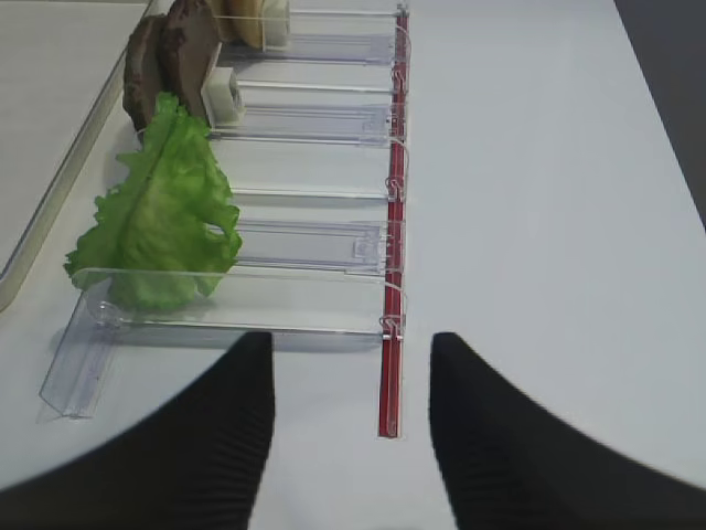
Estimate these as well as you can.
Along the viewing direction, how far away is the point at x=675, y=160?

The depth is 397 mm.

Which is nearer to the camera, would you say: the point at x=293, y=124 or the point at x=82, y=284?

The point at x=82, y=284.

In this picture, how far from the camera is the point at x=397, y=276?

Estimated at 322 mm.

